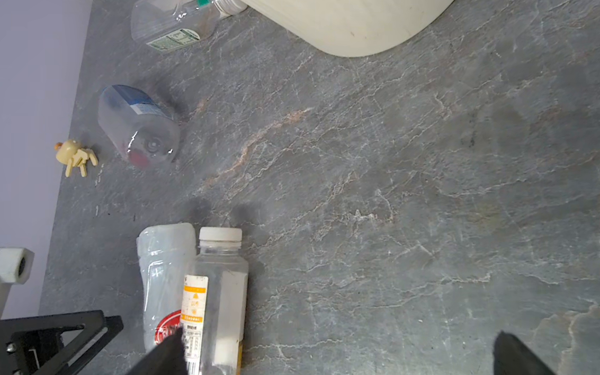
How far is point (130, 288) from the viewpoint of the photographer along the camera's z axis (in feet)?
1.711

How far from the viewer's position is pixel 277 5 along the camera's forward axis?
0.806 ft

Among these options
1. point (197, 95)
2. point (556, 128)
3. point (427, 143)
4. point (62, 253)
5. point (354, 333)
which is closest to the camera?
point (556, 128)

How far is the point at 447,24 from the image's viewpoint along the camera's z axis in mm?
271

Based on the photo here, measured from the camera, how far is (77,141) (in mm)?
667

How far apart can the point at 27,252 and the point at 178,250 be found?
0.154 metres

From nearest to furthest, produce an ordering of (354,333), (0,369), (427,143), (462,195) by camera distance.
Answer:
(462,195), (427,143), (354,333), (0,369)

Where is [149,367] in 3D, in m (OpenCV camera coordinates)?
(-0.033, 0.037, 0.089)

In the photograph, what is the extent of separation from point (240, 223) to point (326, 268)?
12.0 cm

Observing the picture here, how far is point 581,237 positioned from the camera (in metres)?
0.204

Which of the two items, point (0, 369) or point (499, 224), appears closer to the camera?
point (499, 224)

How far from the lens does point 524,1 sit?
235mm

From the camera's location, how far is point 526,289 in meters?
0.221

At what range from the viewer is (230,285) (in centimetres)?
34.5

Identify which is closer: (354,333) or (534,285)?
(534,285)

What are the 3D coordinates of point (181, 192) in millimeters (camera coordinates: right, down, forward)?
(-147, 2, 476)

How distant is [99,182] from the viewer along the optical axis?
2.065ft

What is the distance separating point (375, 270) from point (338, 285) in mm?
38

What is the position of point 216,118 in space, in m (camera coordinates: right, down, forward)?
(-0.100, -0.083, 0.451)

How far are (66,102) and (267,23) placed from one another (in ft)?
1.824

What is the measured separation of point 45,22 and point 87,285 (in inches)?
20.58

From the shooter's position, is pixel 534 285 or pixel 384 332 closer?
pixel 534 285

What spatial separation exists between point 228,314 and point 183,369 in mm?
246
